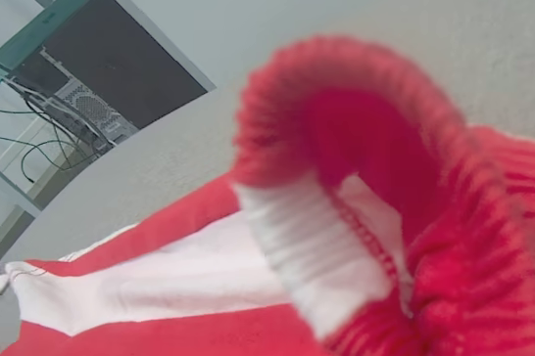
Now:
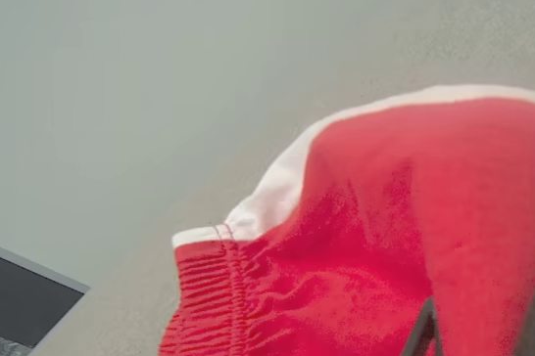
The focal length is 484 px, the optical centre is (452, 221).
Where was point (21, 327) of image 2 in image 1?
[128, 98]
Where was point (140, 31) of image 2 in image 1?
out of view
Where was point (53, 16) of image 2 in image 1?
out of view
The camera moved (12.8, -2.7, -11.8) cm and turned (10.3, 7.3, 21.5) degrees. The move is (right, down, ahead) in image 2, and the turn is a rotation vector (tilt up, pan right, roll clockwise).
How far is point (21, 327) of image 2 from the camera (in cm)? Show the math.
Same point in image 1: (128, 98)
Lens distortion: too large to triangulate
Depth ≈ 108.4 cm
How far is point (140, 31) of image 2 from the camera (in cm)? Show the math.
Same point in image 1: out of view, so can't triangulate
Depth ≈ 62.3 cm
